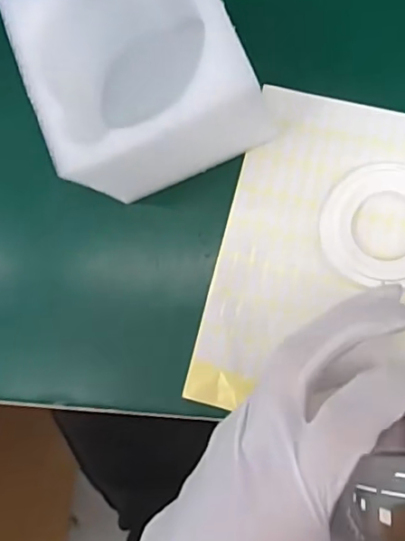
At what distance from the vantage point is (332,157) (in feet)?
1.00

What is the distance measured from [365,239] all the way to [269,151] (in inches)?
3.04

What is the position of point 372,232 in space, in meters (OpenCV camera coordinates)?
(0.099, -0.023, 0.297)

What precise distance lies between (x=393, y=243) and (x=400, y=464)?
0.13 meters

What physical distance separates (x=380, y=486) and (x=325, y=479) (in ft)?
0.08

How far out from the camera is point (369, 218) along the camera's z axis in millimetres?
297

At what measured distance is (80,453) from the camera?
21.87 inches

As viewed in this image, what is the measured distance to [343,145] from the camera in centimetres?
30.5

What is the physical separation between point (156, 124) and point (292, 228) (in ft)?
0.36

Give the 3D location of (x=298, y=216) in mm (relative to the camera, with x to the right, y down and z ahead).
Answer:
(59, -33, 311)

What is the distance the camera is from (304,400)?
208mm

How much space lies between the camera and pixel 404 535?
20.0 centimetres

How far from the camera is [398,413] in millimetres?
192

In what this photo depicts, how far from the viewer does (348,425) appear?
7.67 inches

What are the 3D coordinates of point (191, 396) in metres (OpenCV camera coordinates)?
(-0.004, 0.071, 0.322)

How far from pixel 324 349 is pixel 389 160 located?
14.3cm

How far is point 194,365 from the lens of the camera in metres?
0.32
